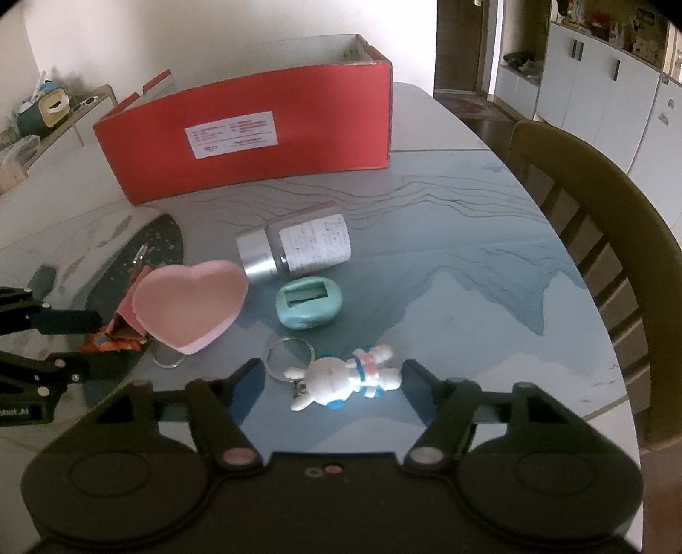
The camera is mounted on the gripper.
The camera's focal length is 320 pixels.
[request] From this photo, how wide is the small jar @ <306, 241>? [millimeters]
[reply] Approx. 37 mm
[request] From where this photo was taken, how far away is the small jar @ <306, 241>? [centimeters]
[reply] Approx. 17.8 cm
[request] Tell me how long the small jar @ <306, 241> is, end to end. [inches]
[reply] Approx. 2.5 in
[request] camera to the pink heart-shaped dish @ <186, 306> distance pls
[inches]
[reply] Approx. 6.6 in
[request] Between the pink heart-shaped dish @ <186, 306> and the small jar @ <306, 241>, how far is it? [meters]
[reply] Approx. 0.079 m
